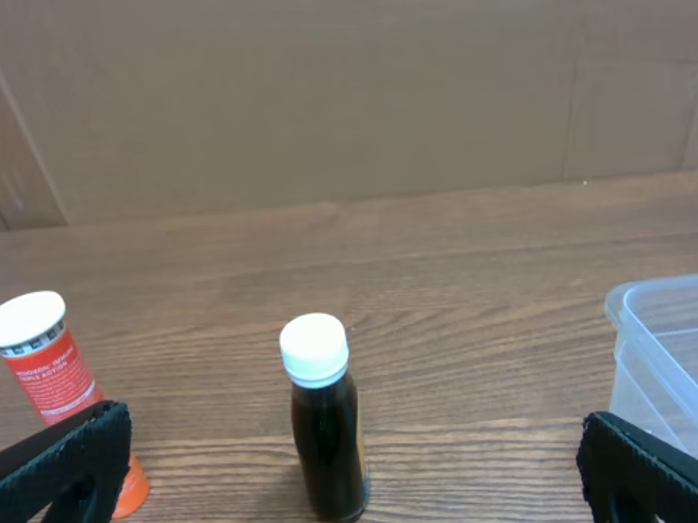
Checking point column 583, row 269 against point column 12, row 192, the one with less depth is point column 583, row 269.
Checking point column 457, row 240 against point column 442, row 170, the one with less depth is point column 457, row 240.
Checking point column 512, row 313 against point column 327, row 288, the one with less depth is point column 512, row 313.
Measured from the camera, point column 627, row 241 is 46 centimeters away.
Measured point to point, point column 12, row 192 and point column 627, row 241 are 74 centimeters apart.
The segment joining point column 442, row 170 and point column 512, row 313 has a length of 26 centimeters.
